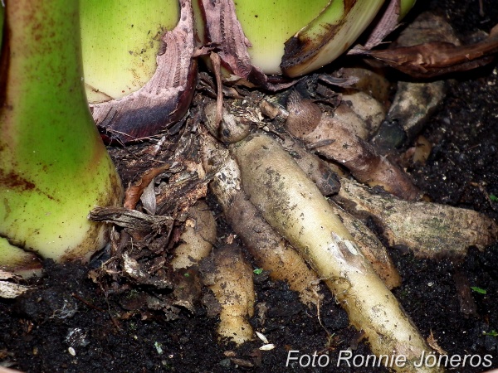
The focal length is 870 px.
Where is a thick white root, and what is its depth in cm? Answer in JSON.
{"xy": [257, 226], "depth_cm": 20.3}
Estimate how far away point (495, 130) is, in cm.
24.5
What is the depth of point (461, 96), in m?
0.253
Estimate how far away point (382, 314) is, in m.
0.192
